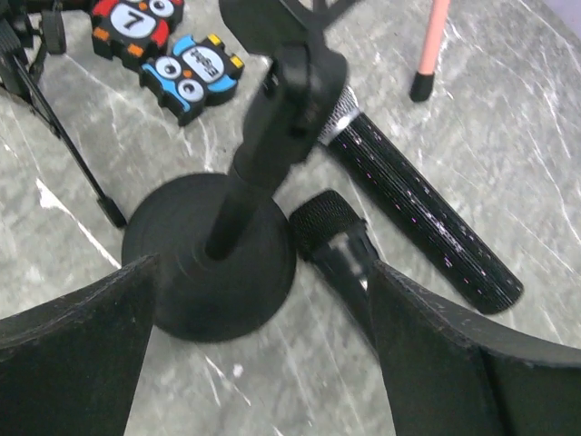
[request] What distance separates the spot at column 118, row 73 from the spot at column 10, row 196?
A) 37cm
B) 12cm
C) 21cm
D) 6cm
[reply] B
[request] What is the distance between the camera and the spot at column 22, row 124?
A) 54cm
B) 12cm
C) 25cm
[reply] C
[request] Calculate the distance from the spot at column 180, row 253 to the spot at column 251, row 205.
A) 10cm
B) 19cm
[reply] A
